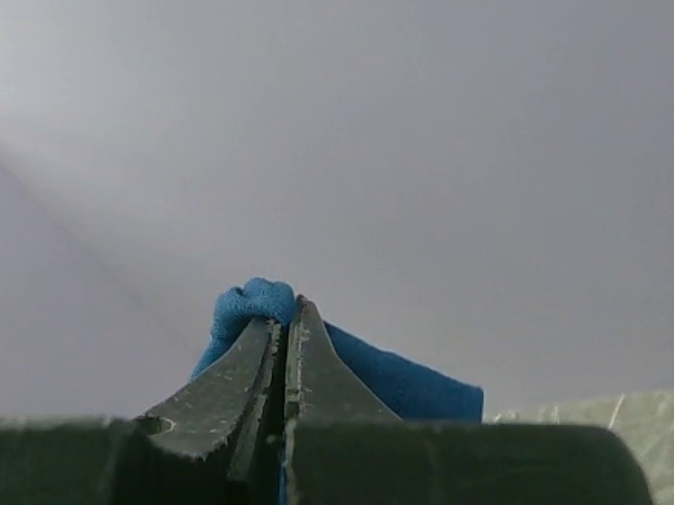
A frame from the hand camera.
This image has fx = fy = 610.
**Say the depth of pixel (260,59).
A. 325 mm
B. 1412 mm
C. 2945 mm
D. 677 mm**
D

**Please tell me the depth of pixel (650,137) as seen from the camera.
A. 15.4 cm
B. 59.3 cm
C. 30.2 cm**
B

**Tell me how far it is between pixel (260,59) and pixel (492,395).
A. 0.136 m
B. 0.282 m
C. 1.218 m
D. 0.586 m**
D

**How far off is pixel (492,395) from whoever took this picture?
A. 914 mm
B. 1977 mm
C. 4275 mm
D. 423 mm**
A

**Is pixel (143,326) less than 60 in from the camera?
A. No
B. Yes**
B

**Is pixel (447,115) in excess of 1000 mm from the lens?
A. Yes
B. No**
B

